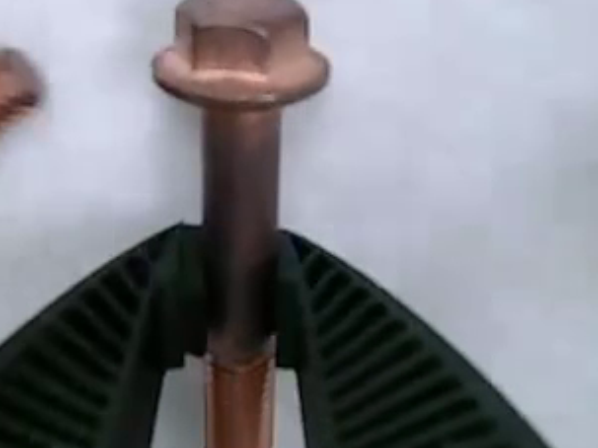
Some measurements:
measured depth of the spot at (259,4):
4.2 in.
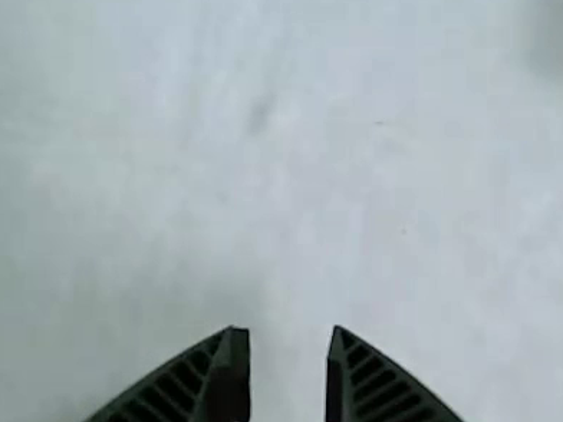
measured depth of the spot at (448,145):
7.0 in.
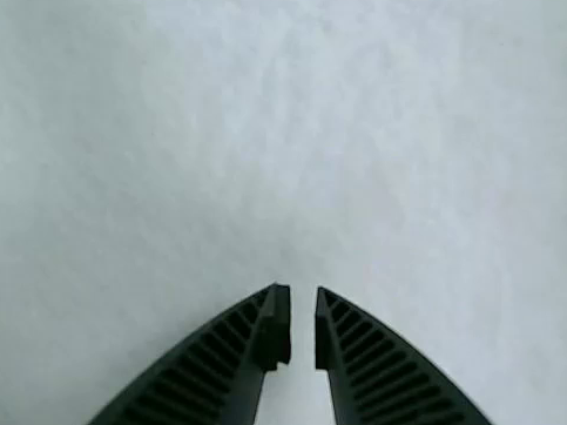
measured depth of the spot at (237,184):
5.9 in.
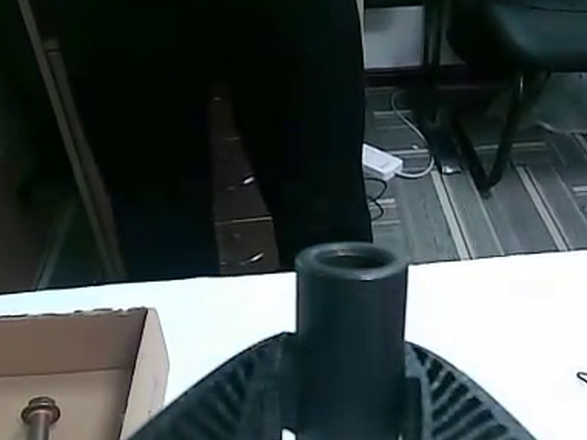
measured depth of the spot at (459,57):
69.8 in.
